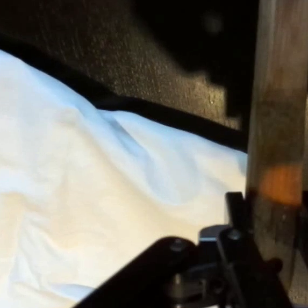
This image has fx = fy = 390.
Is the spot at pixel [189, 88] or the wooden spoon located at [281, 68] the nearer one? The wooden spoon located at [281, 68] is closer.
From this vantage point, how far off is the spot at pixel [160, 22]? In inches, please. It's 7.8 in away.
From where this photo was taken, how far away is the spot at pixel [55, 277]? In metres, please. It's roughly 0.266 m from the lens.
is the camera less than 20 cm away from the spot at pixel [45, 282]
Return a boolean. false
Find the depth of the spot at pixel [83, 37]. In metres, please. About 0.211 m.
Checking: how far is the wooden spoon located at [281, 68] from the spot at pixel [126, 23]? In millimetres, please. I get 91 mm.
